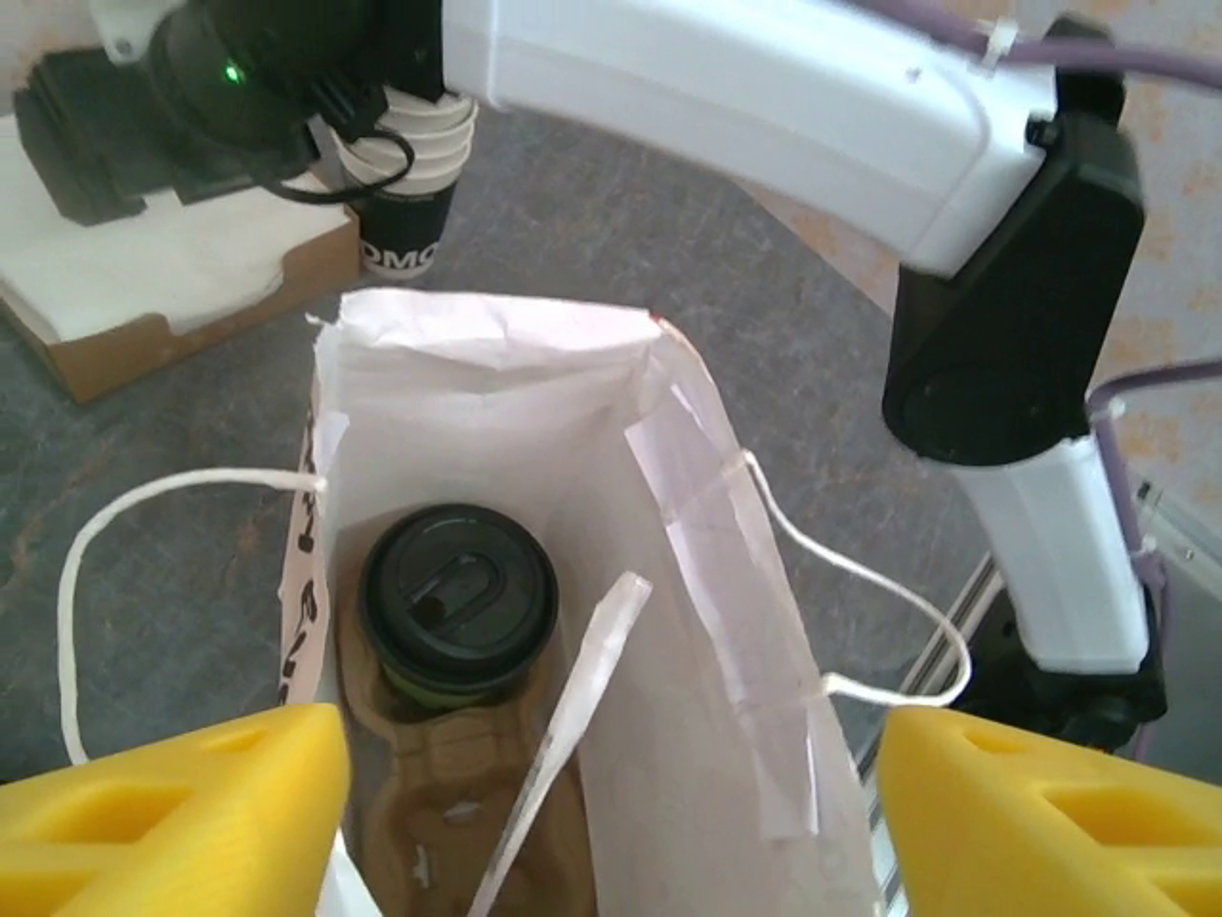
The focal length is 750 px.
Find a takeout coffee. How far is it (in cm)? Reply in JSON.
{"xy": [459, 597], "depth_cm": 32.8}
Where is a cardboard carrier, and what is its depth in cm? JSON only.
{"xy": [443, 812], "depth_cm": 38.6}
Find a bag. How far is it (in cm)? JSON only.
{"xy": [764, 633], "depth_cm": 23.5}
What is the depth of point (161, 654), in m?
0.403
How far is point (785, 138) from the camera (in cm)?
22.8
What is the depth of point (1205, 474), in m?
0.652
